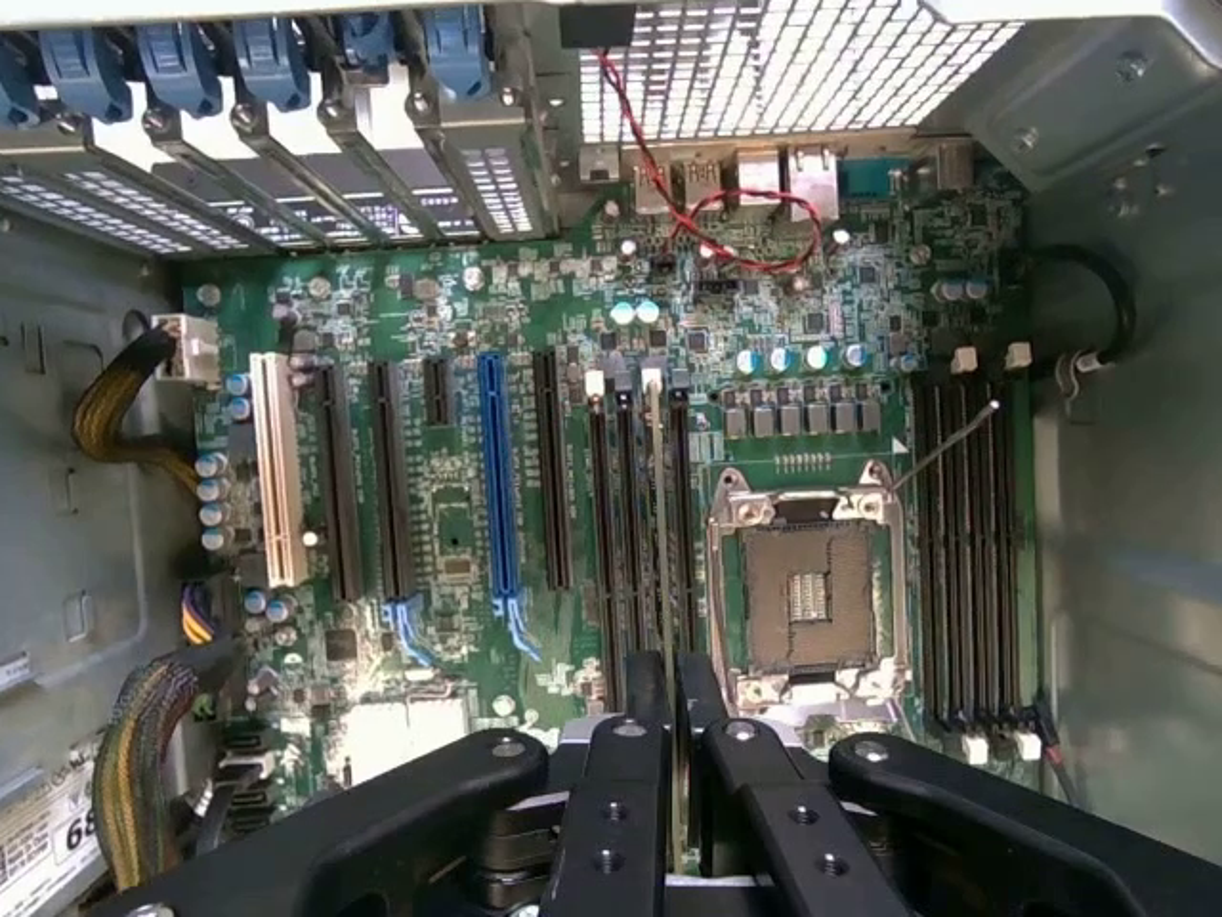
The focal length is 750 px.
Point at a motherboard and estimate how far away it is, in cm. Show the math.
Pixel: (499, 469)
Opposite edges: (207, 525), (1031, 471)
Size in pixels = sqrt((1031 - 207)**2 + (525 - 471)**2) = 826 px
Actual size ~ 32.0 cm
Depth = focal length * actual size / size in pixels = 750 * 32.0 / 826 = 29.1 cm
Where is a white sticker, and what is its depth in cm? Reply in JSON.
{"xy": [48, 841], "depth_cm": 21.5}
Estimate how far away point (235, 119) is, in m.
0.174
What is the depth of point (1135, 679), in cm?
24.6
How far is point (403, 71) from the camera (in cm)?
17.4
